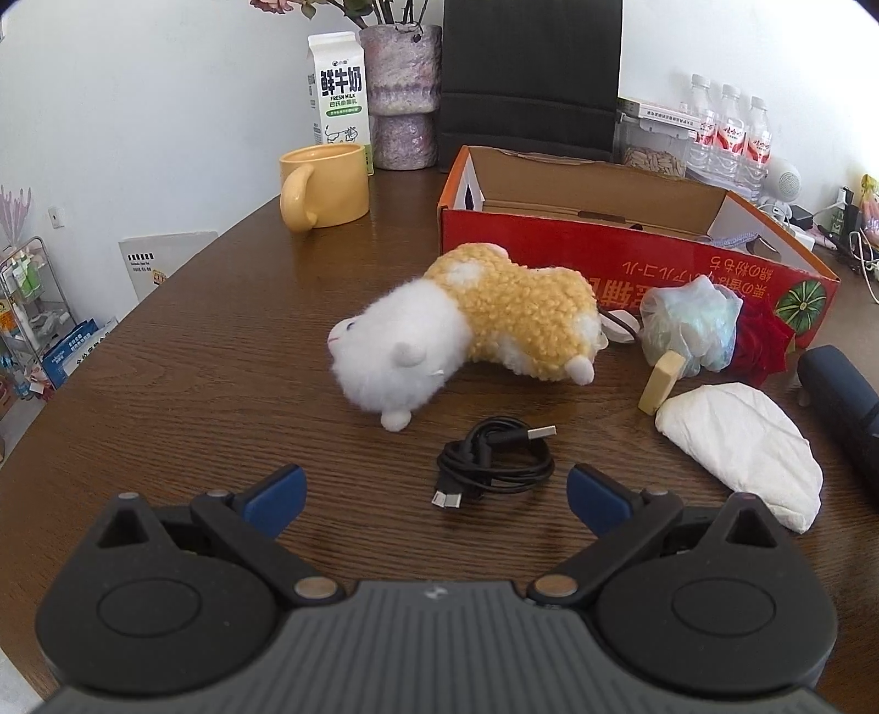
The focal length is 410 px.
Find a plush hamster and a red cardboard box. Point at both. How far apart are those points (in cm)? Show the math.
Plush hamster: pixel (477, 306), depth ≈ 19.3 cm
Red cardboard box: pixel (578, 229), depth ≈ 22.4 cm
Difference in the image plane ≈ 8.3 cm
Depth difference = 22.4 - 19.3 = 3.1 cm
Total distance = √(difference in the image plane² + depth difference²) = √(8.3² + 3.1²) = 8.9 cm
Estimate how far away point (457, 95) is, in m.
0.494
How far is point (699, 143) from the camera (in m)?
0.489
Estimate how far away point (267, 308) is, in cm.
28.3
